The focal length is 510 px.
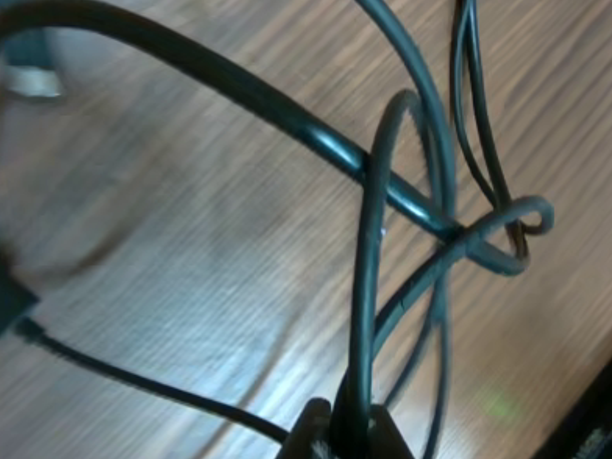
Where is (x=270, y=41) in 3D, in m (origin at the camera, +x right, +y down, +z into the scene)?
(-0.011, -0.059, 0.163)

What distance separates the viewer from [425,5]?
18.3cm

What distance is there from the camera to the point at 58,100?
0.472 feet

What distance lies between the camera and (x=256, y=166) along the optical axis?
172 millimetres

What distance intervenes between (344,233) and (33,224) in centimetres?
10.1

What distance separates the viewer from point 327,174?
184 millimetres

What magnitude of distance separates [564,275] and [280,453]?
0.24 meters

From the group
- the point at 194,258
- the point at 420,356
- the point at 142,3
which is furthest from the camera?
the point at 420,356

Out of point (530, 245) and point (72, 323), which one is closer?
point (72, 323)

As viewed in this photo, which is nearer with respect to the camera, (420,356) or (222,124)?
(222,124)

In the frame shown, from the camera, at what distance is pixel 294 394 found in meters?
0.20

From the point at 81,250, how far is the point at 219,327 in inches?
2.04

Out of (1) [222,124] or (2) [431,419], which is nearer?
(1) [222,124]

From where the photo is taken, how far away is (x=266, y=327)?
7.44 inches

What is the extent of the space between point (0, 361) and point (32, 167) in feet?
0.19

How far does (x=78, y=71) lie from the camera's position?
0.14 m

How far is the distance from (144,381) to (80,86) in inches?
3.69

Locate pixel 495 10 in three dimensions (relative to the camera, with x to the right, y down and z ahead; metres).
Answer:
(0.075, -0.087, 0.197)

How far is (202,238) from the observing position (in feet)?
0.56

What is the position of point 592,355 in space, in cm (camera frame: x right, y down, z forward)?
(17.7, 7.8, 29.4)

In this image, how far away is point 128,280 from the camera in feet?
0.54

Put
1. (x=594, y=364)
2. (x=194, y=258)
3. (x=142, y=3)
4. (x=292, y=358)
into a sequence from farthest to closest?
(x=594, y=364)
(x=292, y=358)
(x=194, y=258)
(x=142, y=3)

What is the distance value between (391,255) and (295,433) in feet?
0.44
